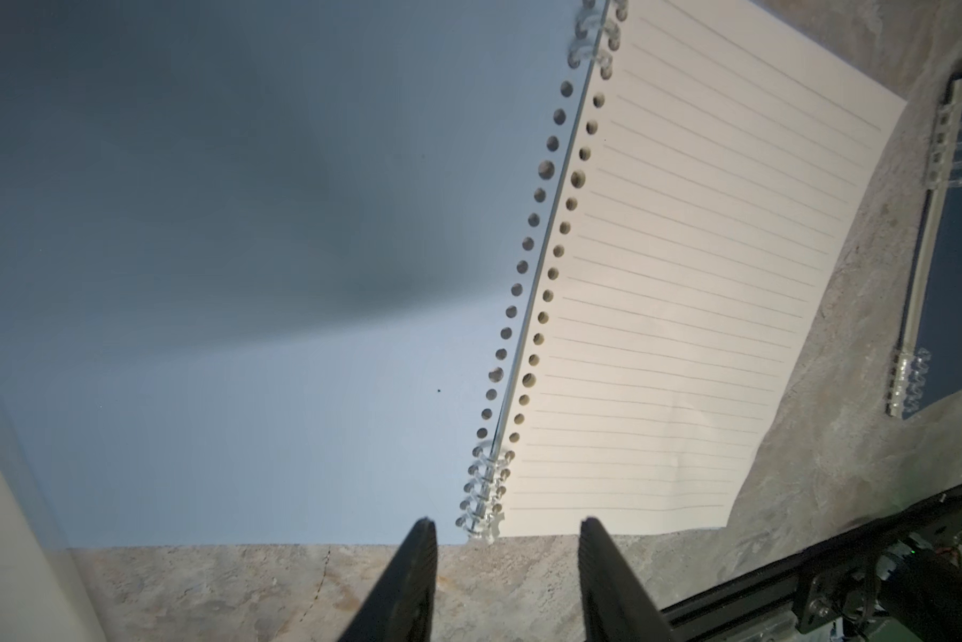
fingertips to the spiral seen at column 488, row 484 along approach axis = 7.1 cm
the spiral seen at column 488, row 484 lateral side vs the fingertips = left
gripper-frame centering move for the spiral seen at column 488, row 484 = left: 1.0 cm / down: 6.6 cm
